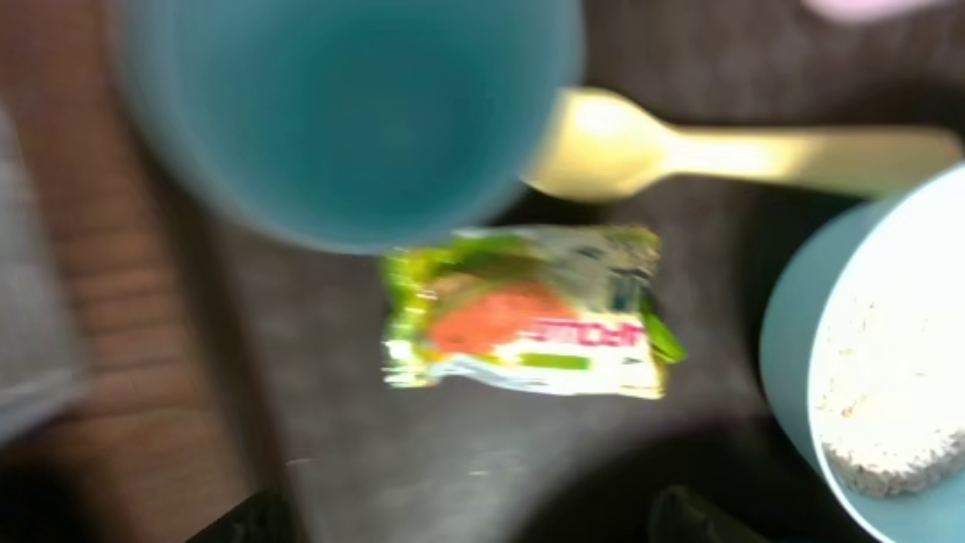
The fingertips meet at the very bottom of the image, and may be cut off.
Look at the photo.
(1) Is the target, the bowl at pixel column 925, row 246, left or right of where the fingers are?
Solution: right
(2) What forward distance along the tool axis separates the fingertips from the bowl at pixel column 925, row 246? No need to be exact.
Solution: 10 cm from the fingertips.
